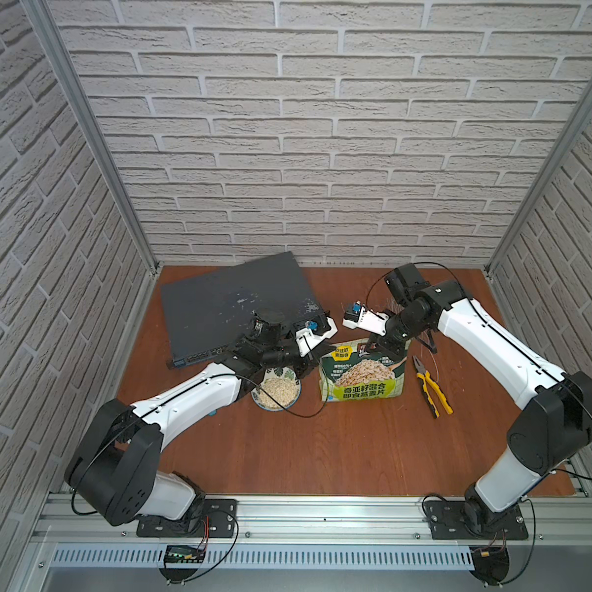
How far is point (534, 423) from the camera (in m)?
0.455
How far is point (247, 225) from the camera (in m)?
1.143
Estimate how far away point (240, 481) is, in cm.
80.8
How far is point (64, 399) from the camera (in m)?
0.821
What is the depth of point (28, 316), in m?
0.708
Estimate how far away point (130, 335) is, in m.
1.105
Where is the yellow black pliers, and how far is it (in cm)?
(425, 377), 95.4 cm
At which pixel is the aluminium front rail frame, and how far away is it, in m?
(111, 525), 0.422 m
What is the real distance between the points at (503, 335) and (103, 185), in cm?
103.1
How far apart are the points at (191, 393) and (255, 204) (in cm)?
70.0
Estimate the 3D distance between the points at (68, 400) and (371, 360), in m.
0.720
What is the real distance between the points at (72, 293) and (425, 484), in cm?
93.0
